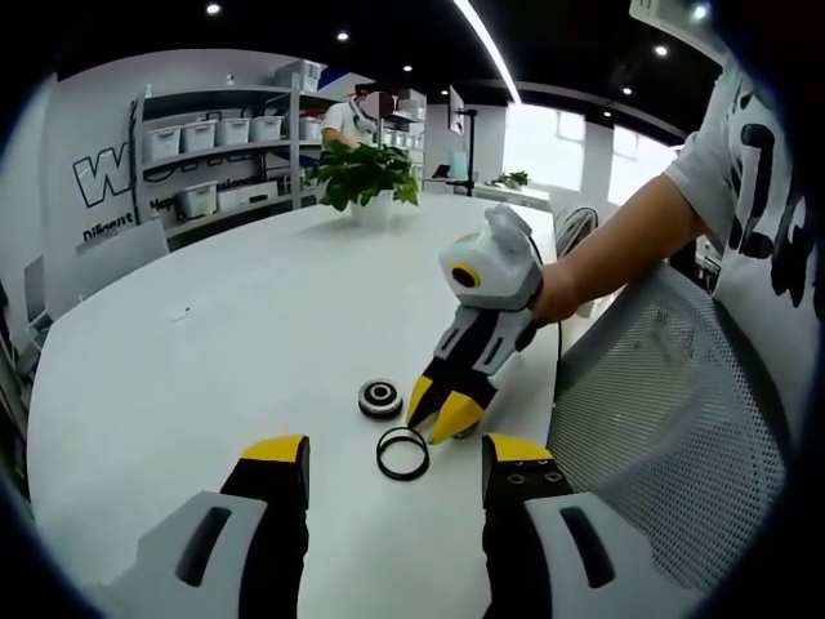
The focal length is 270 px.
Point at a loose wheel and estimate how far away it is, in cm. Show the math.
Position in the image: (380, 399)
Opposite edges: (357, 399), (402, 399)
Apparent size = 402 - 357 = 45 px
True size ≈ 4.3 cm
Distance from the camera = focal length × true size / apparent size = 270 × 4.3 / 45 = 25.8 cm
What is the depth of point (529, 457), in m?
0.086
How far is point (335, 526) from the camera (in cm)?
15.3
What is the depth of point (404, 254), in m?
0.646
